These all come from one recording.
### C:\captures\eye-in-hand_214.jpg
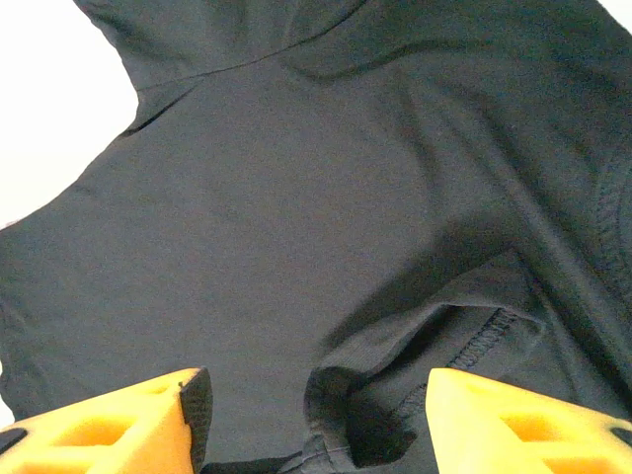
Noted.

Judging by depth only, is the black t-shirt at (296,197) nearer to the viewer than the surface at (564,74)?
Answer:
No
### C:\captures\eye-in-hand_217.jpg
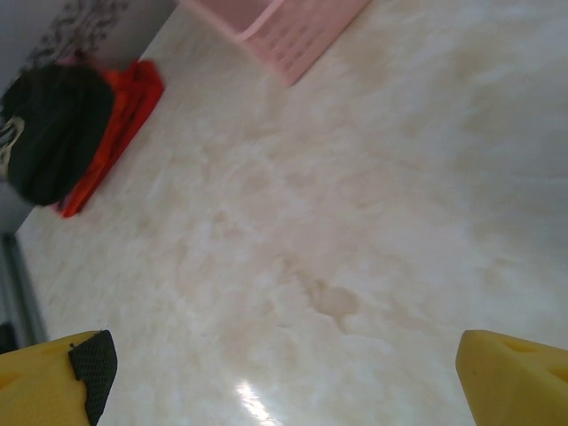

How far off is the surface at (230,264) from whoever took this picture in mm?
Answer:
About 322mm
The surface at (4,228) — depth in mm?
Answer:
About 621mm
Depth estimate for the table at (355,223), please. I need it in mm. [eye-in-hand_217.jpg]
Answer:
About 271mm
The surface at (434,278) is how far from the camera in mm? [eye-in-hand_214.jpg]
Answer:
About 174mm
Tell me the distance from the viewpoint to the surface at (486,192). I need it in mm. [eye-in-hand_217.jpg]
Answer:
About 231mm
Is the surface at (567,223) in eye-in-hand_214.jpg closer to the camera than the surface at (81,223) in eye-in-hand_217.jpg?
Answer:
Yes
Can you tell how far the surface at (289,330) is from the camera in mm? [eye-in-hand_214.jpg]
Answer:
About 218mm
